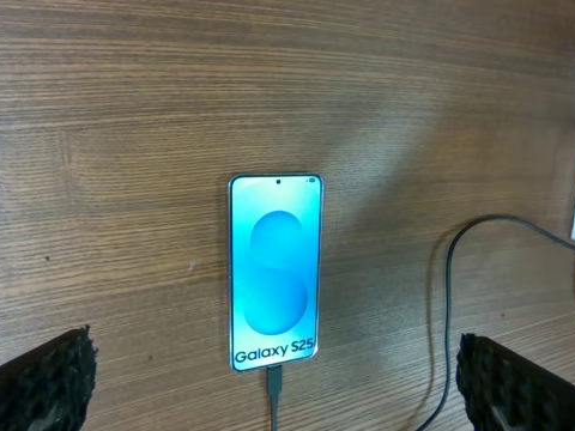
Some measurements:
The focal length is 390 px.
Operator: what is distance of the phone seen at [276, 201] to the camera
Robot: Approx. 27.3 cm
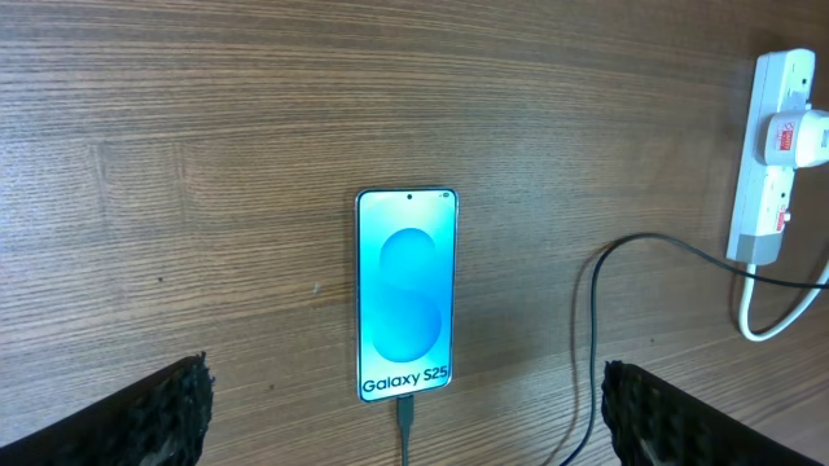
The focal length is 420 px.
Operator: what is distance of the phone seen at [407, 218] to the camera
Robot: Approx. 27.3 cm
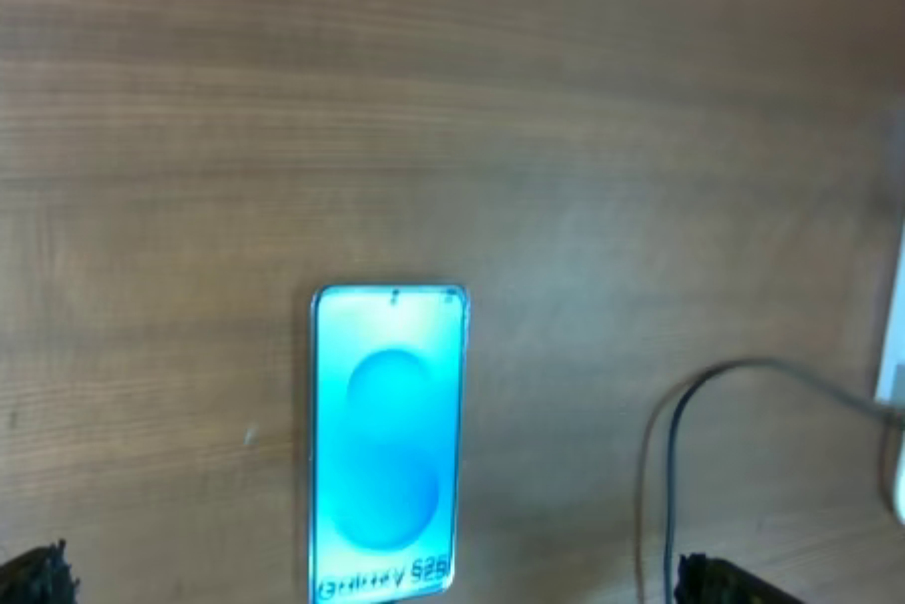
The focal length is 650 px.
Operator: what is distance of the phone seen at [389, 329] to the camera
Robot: Approx. 27.4 cm
